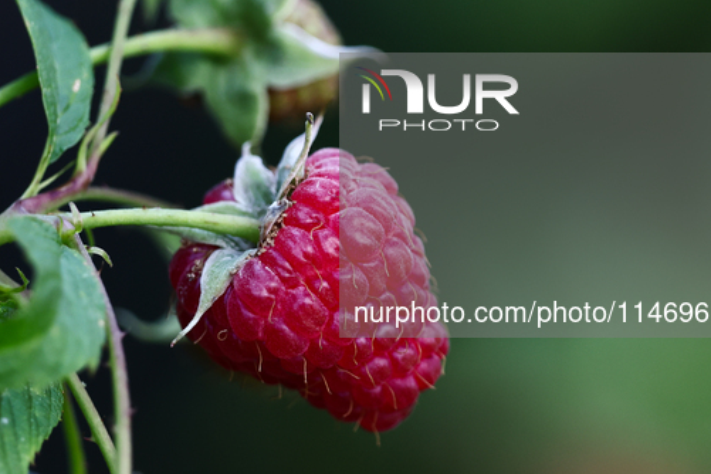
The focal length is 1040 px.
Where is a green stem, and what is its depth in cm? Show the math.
Pixel: (173, 220)
Endpoints: (63, 215), (257, 226)
Span in the image = √((257 − 63)² + (226 − 215)²) = 194 px
Physical span ≈ 1.4 cm
Distance from the camera = focal length × physical span / span in the image = 1040 × 1.4 / 194 = 7.5 cm
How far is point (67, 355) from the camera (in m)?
0.060
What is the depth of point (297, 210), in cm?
8.1
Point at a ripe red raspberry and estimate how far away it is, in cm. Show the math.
Pixel: (307, 297)
Endpoints: (230, 183), (392, 427)
Span in the image = √((392 − 230)² + (427 − 183)²) = 293 px
Physical span ≈ 2.3 cm
Distance from the camera = focal length × physical span / span in the image = 1040 × 2.3 / 293 = 8.2 cm
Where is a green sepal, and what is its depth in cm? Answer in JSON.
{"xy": [215, 281], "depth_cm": 7.8}
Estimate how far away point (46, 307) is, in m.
0.059
